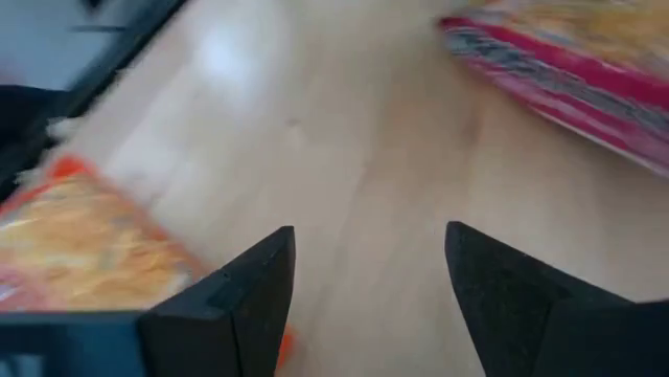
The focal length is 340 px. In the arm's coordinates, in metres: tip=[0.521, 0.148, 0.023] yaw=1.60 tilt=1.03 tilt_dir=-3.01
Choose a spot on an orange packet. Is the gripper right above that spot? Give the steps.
Orange packet: at (85, 241)
Spot straight below the gripper: (372, 271)
Error right in the image ~ -0.097 m
Error up in the image ~ 0.005 m
Image right, in the arm's axes = (cos(yaw), sin(yaw)) = (cos(1.60), sin(1.60)) = (-0.029, 1.000)
Image up, in the arm's axes = (-sin(yaw), cos(yaw)) = (-1.000, -0.029)
Move = error right * image right + error up * image up = -0.097 * (-0.029, 1.000) + 0.005 * (-1.000, -0.029) = (-0.002, -0.097) m
Goal = tip + move = (0.521, 0.148) + (-0.002, -0.097) = (0.519, 0.051) m
Distance to move = sqrt((-0.002)**2 + (-0.097)**2) = 0.097 m
Lined up (within 0.02 m)? 0.097 >= 0.02, so no
